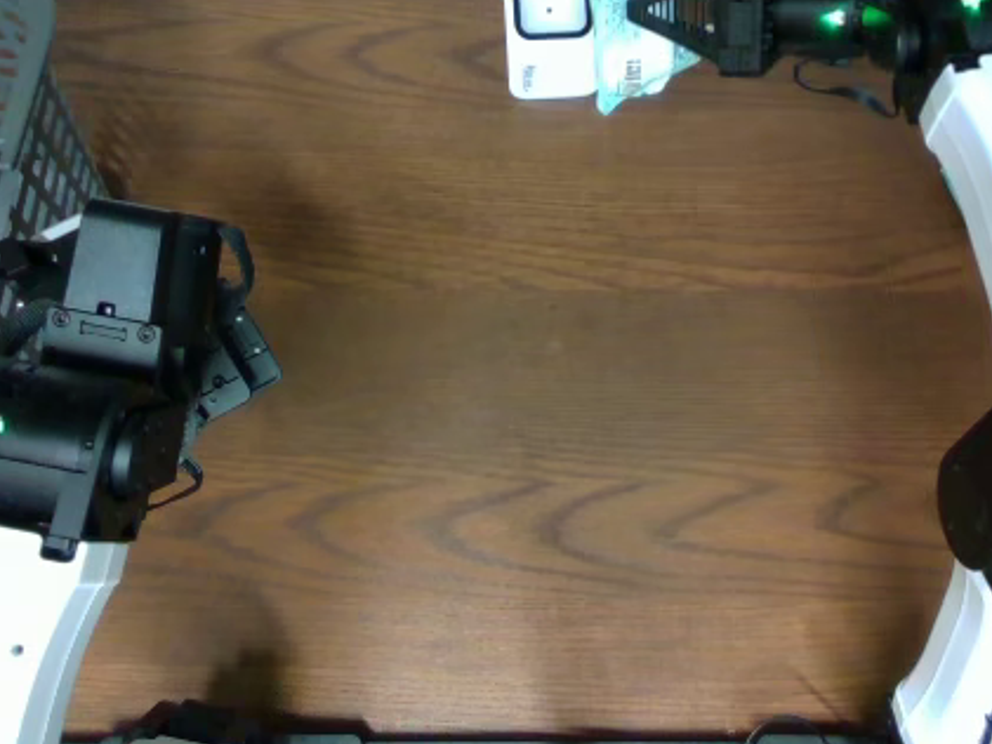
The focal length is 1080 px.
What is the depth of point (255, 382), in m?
0.62
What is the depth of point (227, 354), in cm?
59.1
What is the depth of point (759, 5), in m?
0.64
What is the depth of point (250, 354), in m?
0.61
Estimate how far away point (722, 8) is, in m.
0.69
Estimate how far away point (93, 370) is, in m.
0.46
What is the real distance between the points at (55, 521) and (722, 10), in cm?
50.4
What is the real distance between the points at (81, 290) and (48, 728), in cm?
17.7
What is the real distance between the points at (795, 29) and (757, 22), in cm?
3.0
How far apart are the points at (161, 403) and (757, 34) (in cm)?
41.0
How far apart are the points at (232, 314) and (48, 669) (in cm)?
25.3
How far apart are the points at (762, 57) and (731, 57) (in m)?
0.02
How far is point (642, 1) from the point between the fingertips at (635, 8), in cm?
1.0
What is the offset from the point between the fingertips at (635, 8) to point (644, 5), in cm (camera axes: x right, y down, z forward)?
0.5, 0.1, -0.9
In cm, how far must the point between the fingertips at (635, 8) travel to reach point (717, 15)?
6.2
